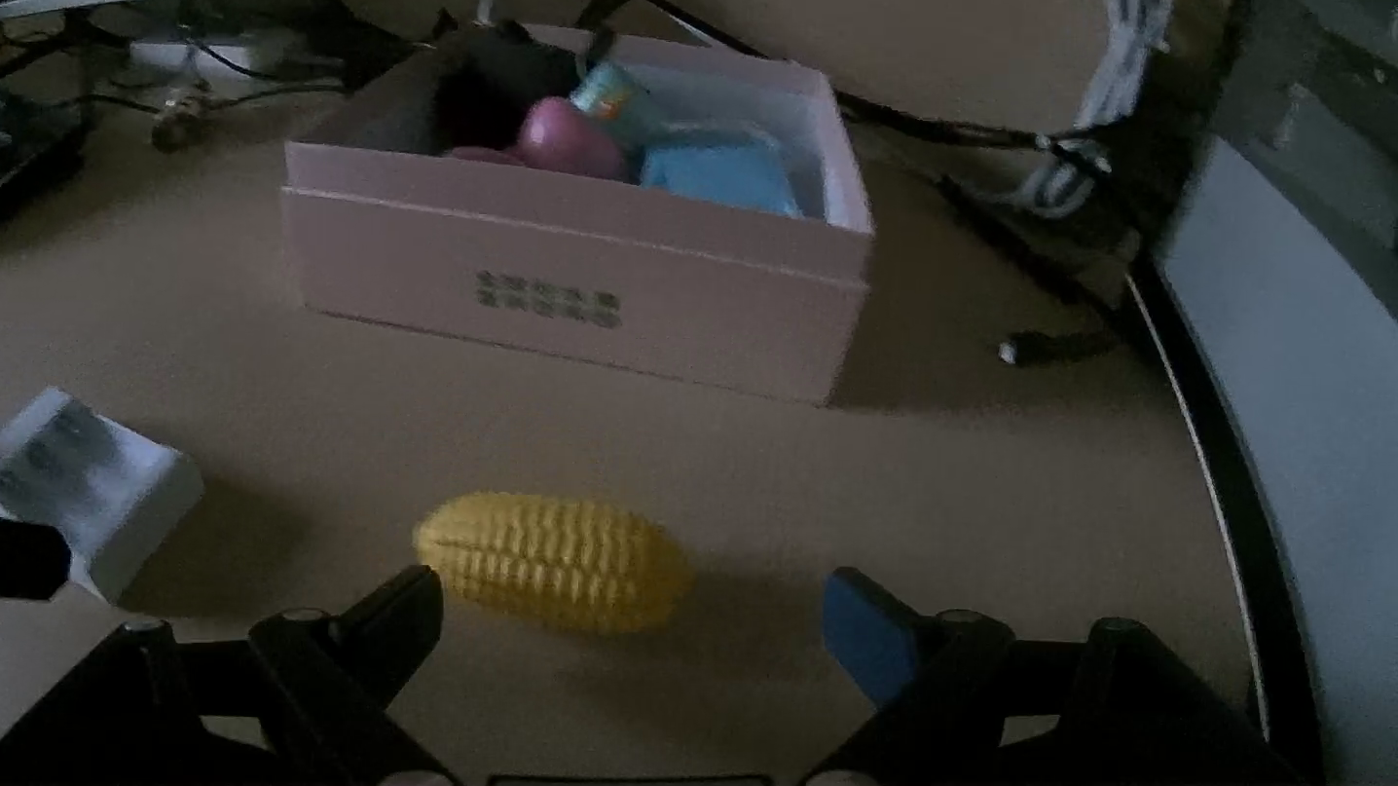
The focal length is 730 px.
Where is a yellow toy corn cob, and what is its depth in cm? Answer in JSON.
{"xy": [552, 561], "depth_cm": 14.5}
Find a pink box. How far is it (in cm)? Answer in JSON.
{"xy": [581, 274], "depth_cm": 22.4}
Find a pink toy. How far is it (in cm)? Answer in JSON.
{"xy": [567, 137], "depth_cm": 27.3}
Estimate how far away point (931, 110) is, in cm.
38.8
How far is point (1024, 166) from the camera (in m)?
0.38
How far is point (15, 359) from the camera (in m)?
0.21
